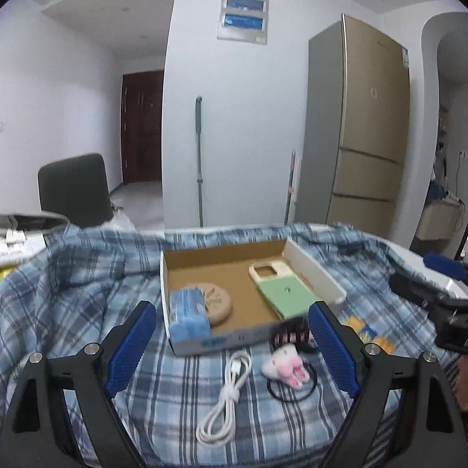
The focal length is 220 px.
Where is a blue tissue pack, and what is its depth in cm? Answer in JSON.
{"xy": [188, 317], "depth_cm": 21.5}
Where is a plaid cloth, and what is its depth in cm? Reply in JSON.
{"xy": [62, 301], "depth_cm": 25.1}
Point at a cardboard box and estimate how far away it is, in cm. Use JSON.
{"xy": [244, 330], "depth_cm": 23.1}
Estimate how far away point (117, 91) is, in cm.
277.8
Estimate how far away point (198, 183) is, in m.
1.397
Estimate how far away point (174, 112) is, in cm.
118.3
